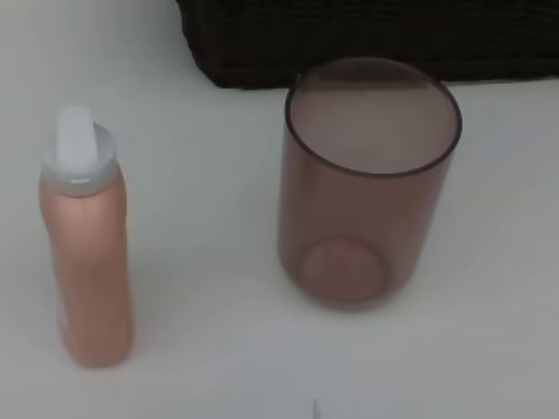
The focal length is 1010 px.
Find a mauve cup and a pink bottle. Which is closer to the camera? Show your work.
Mauve cup: at (374, 127), depth ≈ 43.9 cm
Pink bottle: at (84, 194), depth ≈ 37.3 cm
Comparison: 37.3 < 43.9
Closer to the camera: pink bottle
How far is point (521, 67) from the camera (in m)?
0.547
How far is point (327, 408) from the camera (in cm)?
42.7
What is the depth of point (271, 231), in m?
0.491
